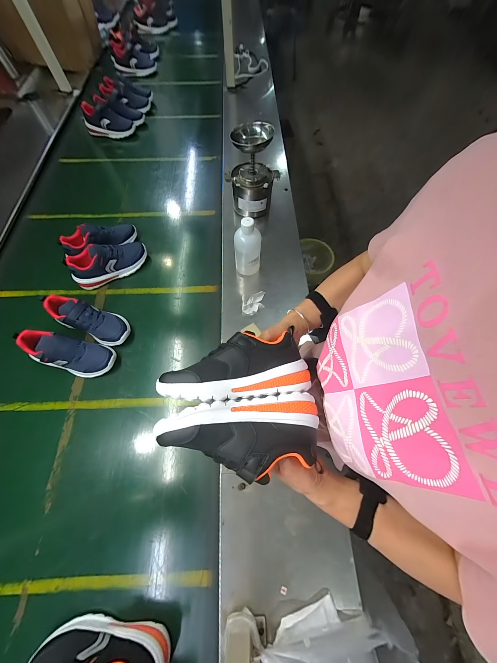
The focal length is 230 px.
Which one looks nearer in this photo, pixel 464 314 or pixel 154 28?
pixel 464 314

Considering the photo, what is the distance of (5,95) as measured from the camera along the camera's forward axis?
49.30 inches

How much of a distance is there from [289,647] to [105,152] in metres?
1.855

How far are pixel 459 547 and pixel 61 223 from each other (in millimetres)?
1320

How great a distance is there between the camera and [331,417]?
1.084ft

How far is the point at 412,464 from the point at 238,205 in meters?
0.876

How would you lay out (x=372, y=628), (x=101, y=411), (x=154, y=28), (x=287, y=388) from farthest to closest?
1. (x=154, y=28)
2. (x=101, y=411)
3. (x=372, y=628)
4. (x=287, y=388)

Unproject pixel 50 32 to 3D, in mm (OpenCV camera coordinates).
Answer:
(-955, -1445, 1123)

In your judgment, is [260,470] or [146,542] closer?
[260,470]

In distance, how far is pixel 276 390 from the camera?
33.7cm

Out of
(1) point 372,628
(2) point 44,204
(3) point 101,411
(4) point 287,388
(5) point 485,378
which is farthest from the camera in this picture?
(2) point 44,204

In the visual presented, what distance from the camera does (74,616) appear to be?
452mm

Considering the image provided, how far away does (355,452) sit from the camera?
0.924 feet

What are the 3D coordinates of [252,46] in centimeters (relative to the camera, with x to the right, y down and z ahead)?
(2.9, -216.7, 176.6)

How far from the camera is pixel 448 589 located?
0.272 m

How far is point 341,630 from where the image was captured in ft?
1.352

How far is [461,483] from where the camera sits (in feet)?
0.630

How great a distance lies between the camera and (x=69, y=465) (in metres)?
0.558

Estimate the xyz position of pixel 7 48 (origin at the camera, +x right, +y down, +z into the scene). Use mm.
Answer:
(-1271, -1496, 1228)

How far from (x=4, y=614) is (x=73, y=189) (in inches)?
54.64

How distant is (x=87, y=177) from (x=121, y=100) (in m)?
0.432

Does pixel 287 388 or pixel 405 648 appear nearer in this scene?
pixel 287 388

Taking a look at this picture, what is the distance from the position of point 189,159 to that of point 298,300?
0.903m
